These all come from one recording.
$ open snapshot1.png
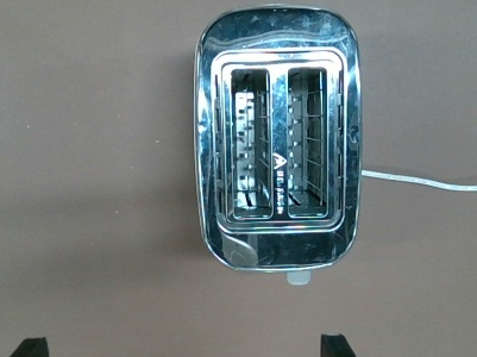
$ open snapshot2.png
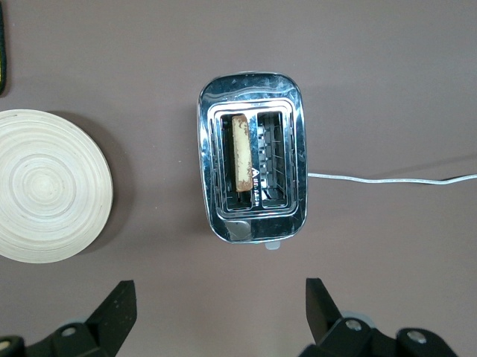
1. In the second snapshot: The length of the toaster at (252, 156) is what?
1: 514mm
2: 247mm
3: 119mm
2
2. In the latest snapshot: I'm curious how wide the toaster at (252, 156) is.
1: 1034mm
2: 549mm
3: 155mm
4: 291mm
3
